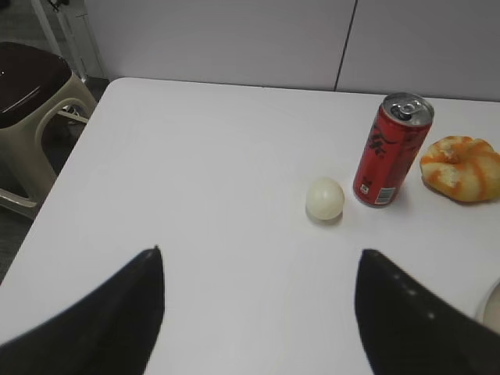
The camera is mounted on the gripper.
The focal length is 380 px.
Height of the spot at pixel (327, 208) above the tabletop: 2.9 centimeters
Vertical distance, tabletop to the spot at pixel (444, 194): 0.0 centimeters
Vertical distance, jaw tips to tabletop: 28.2 centimeters
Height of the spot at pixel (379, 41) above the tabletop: 9.0 centimeters
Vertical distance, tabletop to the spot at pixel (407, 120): 13.7 centimeters
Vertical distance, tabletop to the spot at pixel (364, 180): 3.9 centimeters
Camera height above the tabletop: 39.3 centimeters
